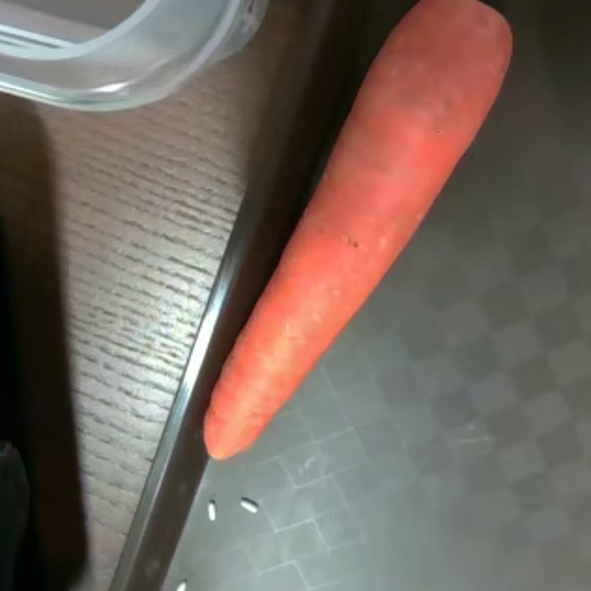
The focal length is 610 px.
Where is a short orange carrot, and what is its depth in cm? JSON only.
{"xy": [434, 77], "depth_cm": 13.5}
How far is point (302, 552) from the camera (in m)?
0.202
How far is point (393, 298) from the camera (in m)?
0.180
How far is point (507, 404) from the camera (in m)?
0.184
